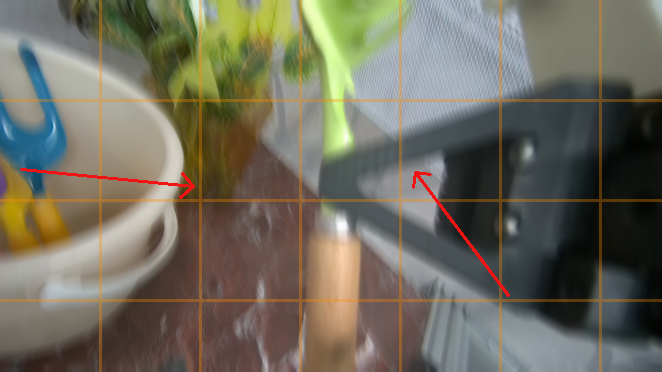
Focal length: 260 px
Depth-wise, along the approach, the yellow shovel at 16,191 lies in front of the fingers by 14.1 centimetres.
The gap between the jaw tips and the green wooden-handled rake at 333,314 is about 2.4 centimetres.
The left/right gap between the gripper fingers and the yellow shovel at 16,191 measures 23.3 centimetres left.
